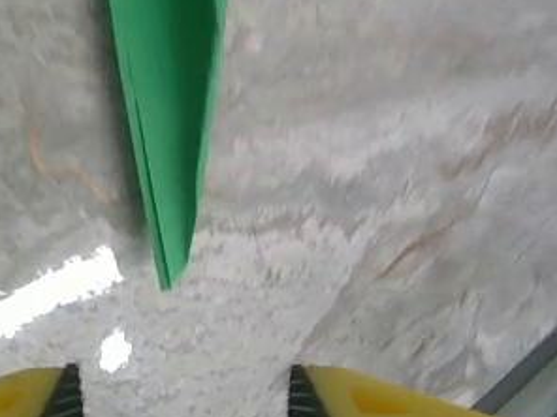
- closest to lens, pixel (221, 406) or pixel (29, 333): pixel (29, 333)
- estimated depth of pixel (424, 168): 8.9 inches
- pixel (123, 327) z-depth: 6.1 inches
